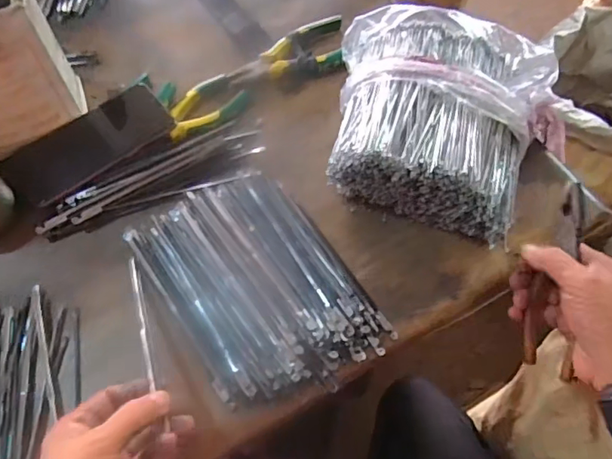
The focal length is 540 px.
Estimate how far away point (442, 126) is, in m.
0.477
